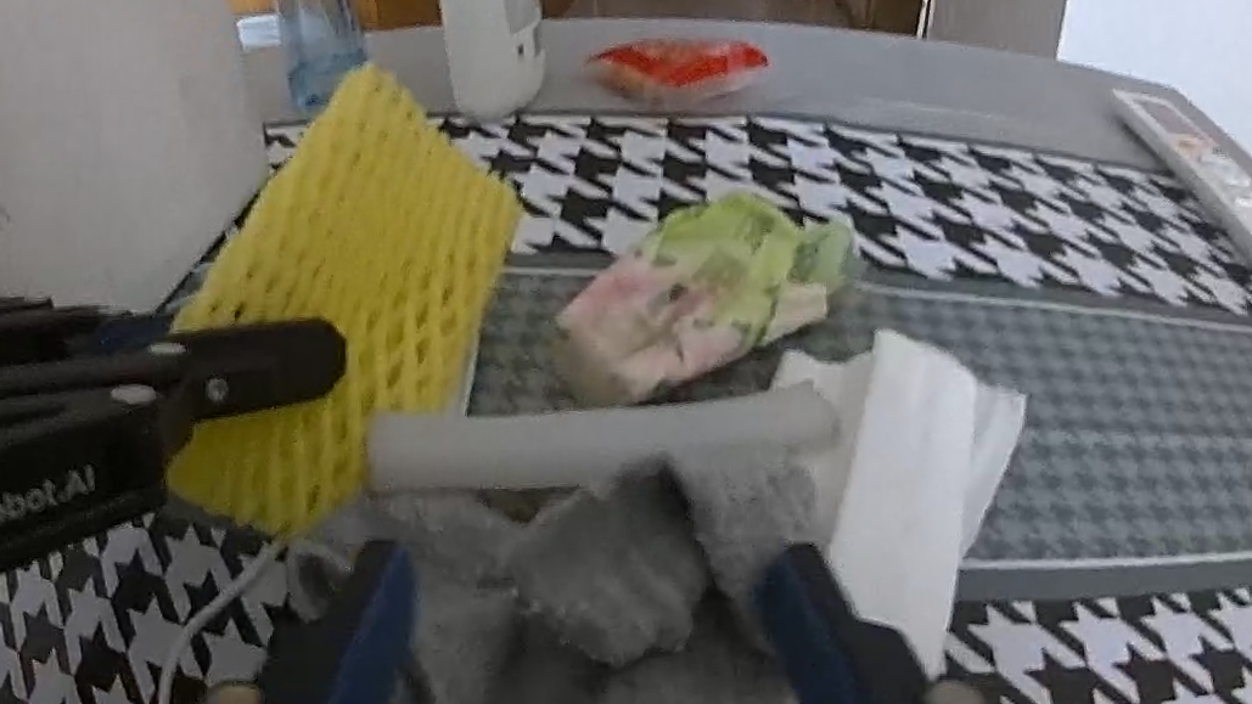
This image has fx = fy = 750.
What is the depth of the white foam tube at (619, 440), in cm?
16.6
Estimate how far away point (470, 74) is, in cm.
32.1
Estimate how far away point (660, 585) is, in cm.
11.6
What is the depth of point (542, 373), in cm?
20.5
